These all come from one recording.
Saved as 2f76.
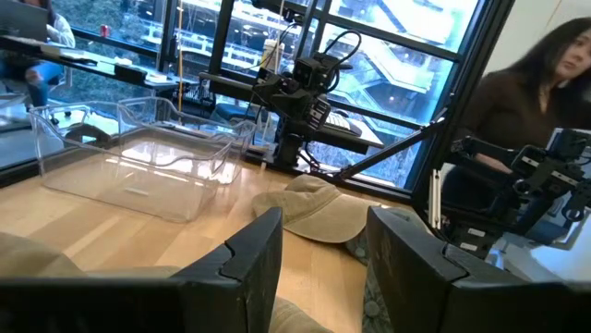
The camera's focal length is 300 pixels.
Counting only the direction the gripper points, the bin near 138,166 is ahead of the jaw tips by thirty centimetres.
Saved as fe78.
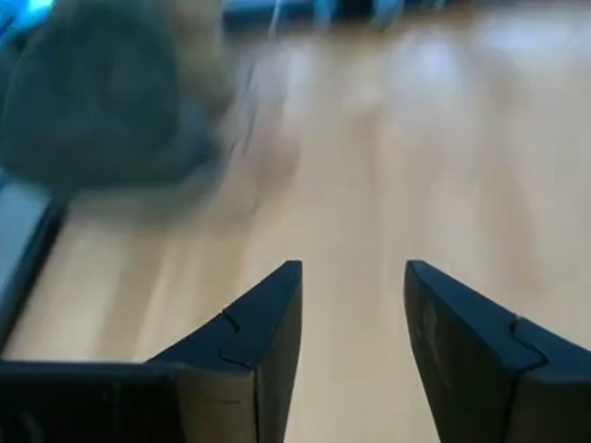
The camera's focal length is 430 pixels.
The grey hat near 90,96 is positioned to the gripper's left.
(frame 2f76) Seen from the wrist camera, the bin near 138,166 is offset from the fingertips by twenty-four centimetres to the left.
